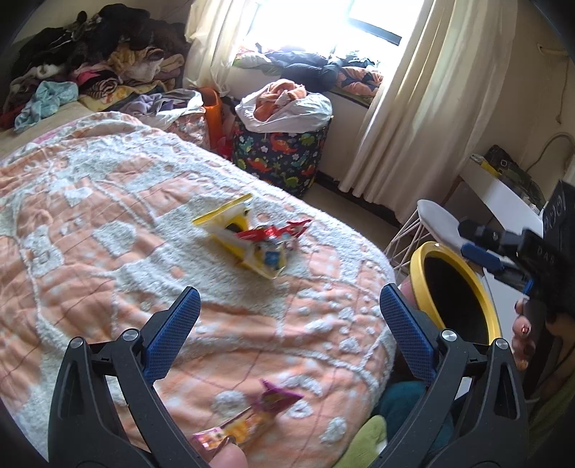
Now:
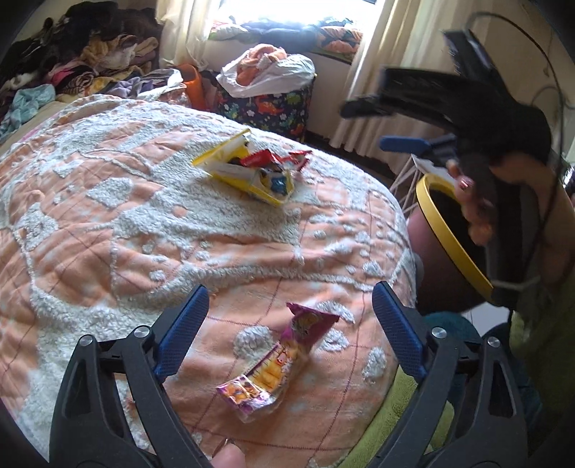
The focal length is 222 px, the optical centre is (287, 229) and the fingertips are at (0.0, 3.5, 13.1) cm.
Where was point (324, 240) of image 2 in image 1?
[307, 317]
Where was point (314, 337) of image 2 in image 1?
[279, 409]
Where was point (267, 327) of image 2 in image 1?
[243, 392]
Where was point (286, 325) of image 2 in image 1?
[259, 394]
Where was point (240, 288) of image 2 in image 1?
[224, 355]
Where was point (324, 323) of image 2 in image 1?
[289, 400]
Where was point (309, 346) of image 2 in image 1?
[274, 414]
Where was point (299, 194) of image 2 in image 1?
[292, 265]
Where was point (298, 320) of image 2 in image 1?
[266, 396]
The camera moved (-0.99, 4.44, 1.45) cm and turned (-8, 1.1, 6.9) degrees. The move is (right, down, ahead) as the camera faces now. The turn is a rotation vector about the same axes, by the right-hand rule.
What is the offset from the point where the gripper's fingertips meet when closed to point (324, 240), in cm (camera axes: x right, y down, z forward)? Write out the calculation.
Match in image 1: (307, 317)
Lens distortion: too large to triangulate
Depth by eye ≈ 20.6 cm
Right of the camera = (x − centre x) × depth / focal length = (324 − 287) × 20.6 / 222 = 3.4 cm
Down from the camera = (y − centre y) × depth / focal length = (240 − 229) × 20.6 / 222 = 1.0 cm
Offset = (right, down, depth) − fingertips = (3.4, 1.0, 20.6) − (0.0, 3.5, 13.1) = (3.4, -2.5, 7.5) cm
Between the fingers? no
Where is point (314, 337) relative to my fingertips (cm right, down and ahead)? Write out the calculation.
Match in image 1: (279, 409)
Lens distortion: too large to triangulate
Depth by eye ≈ 11.8 cm
Right of the camera ≈ 1.6 cm
Down from the camera ≈ 6.3 cm
Offset = (right, down, depth) − fingertips = (1.6, 6.3, 11.8) − (0.0, 3.5, 13.1) = (1.6, 2.8, -1.3) cm
Between the fingers? no
